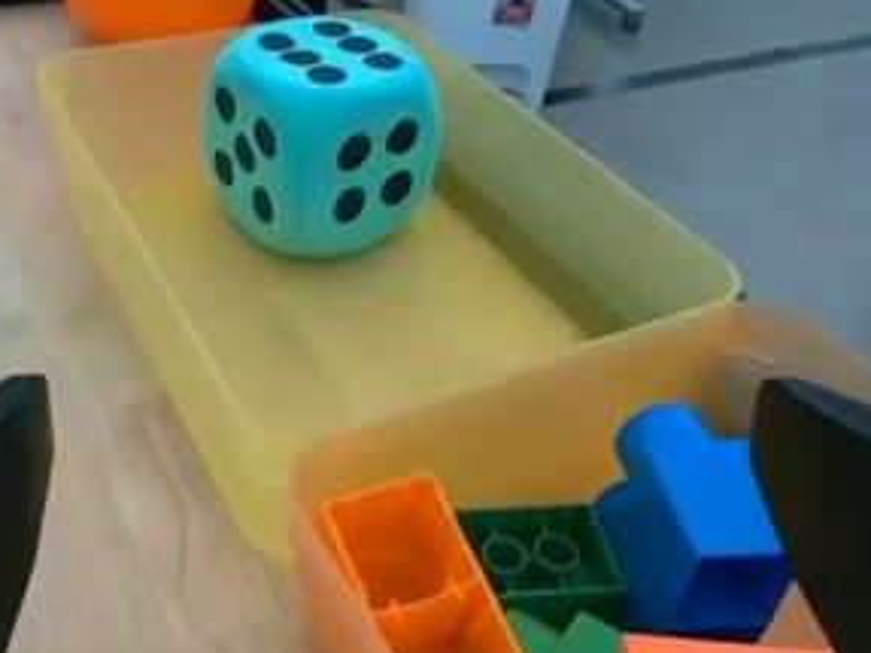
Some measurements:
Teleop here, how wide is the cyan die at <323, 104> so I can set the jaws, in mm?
105 millimeters wide.
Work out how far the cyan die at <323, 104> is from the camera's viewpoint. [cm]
39.2 centimeters or so.
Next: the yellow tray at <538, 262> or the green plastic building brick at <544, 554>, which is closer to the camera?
The green plastic building brick is in front.
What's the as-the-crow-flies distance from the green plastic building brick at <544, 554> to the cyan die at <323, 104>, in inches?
Just about 7.5 inches.
